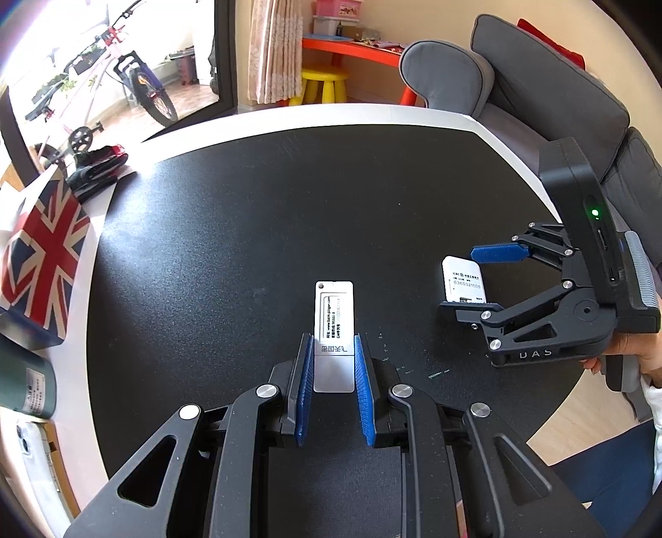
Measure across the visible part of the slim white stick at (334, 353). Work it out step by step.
Actual size ≈ 5.5 cm
Opposite edges: (334, 281), (334, 393)
Apparent size = 393 - 281 = 112 px
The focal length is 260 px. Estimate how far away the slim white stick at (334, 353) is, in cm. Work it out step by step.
Distance = focal length × actual size / apparent size = 260 × 5.5 / 112 = 12.8 cm
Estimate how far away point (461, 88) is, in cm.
42.7
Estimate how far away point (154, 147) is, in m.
0.274
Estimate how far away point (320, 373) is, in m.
0.111
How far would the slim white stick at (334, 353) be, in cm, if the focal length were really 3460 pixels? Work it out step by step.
Distance = focal length × actual size / apparent size = 3460 × 5.5 / 112 = 169.9 cm
